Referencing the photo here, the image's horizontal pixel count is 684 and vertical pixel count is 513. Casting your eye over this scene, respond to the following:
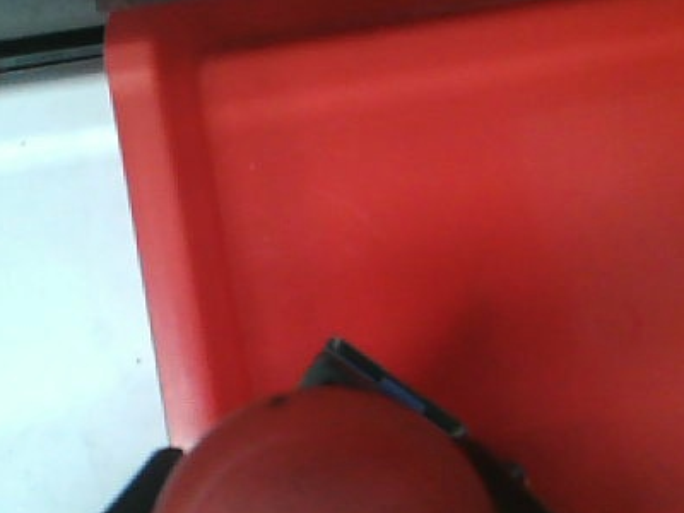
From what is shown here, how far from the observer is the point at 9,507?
23.7 cm

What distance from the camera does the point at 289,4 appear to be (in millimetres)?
237

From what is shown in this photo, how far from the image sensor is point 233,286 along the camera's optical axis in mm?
254

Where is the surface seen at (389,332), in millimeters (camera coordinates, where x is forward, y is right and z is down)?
(256, 14, 23)

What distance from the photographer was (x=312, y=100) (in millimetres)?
267

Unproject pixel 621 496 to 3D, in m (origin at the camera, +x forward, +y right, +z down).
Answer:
(0.254, 0.083, 0.072)

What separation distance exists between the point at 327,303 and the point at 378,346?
20 millimetres

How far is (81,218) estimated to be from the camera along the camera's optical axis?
256 mm

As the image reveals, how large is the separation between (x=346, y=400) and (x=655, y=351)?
197 millimetres

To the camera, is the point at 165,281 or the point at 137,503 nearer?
the point at 137,503

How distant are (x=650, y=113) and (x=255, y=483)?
0.233 m

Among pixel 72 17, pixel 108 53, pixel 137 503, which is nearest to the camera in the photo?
pixel 137 503

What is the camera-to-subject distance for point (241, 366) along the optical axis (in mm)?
248

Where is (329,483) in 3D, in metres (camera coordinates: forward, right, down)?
(0.082, -0.001, 0.022)

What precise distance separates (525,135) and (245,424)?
0.203 meters

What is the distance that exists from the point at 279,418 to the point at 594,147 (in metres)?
0.210

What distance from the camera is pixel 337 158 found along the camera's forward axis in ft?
0.870

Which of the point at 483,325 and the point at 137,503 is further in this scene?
the point at 483,325

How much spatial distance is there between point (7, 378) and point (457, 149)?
15.4 cm

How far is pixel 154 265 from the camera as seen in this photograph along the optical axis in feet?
0.737

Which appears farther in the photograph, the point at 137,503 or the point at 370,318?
the point at 370,318

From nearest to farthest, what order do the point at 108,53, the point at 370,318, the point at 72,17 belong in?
the point at 72,17 < the point at 108,53 < the point at 370,318

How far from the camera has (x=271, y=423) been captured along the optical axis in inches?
3.48
